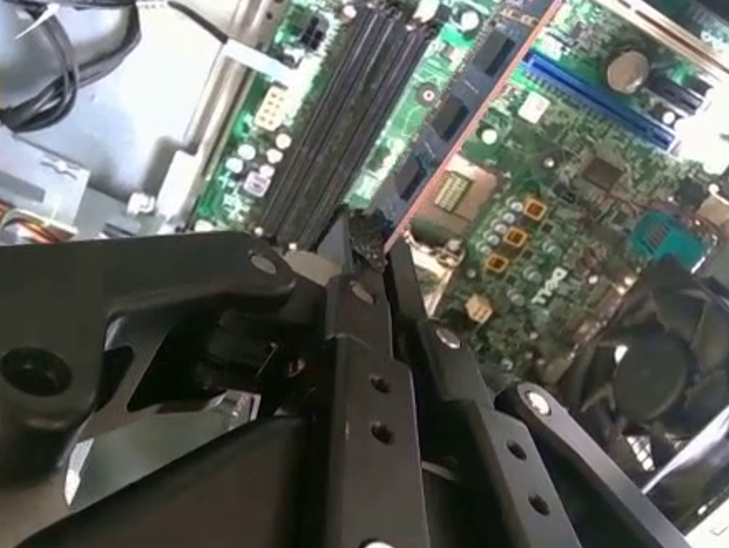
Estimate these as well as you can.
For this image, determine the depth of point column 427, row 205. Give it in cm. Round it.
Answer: 36
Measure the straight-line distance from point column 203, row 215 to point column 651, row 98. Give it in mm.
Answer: 240
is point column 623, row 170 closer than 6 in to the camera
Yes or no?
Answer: No.
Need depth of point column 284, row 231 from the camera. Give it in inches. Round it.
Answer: 14
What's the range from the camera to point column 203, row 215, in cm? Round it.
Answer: 36
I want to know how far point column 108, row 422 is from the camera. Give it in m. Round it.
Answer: 0.09
